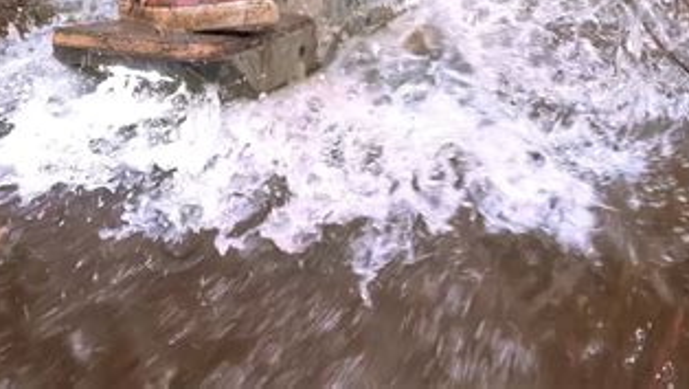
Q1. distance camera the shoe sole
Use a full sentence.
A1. The camera is separated from the shoe sole by 2.51m.

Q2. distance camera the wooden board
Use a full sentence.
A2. The camera is separated from the wooden board by 2.44m.

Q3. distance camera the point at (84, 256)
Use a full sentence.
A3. The camera is separated from the point at (84, 256) by 2.06m.

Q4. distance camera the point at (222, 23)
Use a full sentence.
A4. The camera is separated from the point at (222, 23) by 2.50m.

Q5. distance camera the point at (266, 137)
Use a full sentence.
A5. The camera is separated from the point at (266, 137) by 2.33m.

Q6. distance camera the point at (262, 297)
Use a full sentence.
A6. The camera is separated from the point at (262, 297) by 1.95m.

